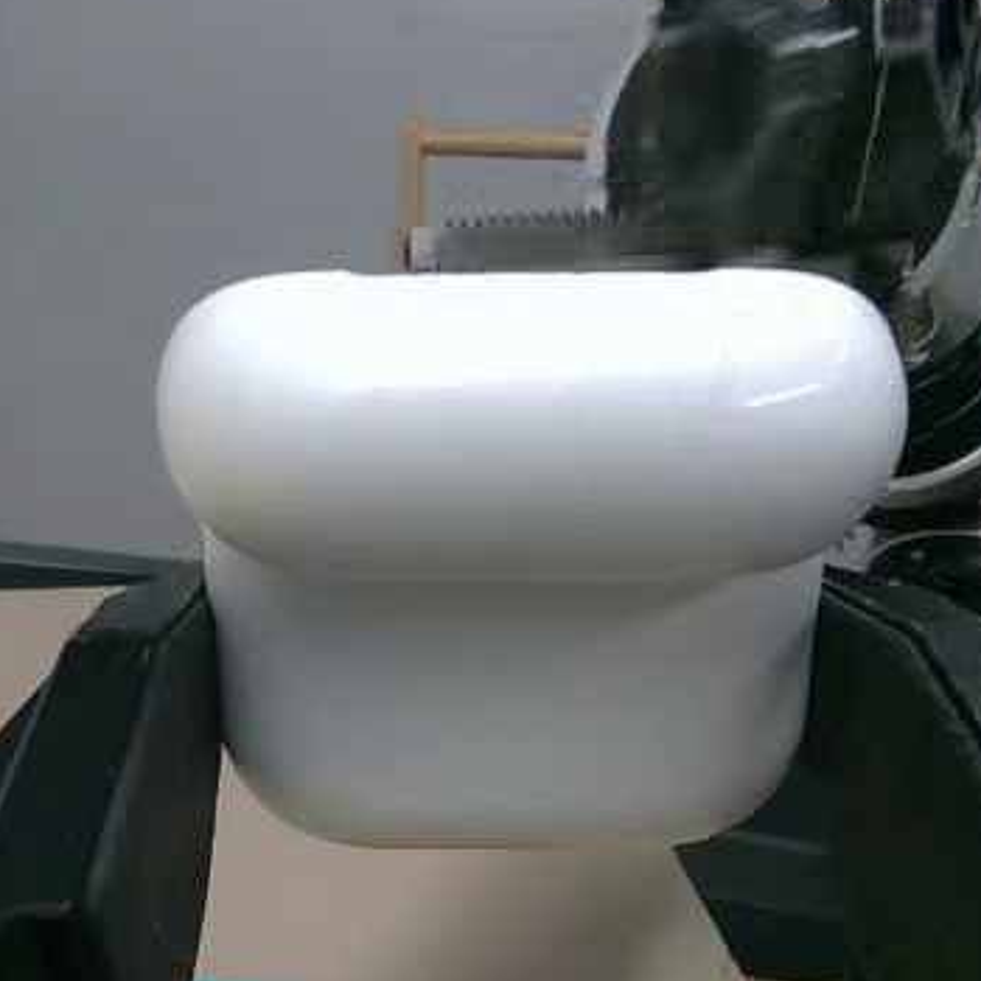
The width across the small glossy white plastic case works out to 4.6cm.
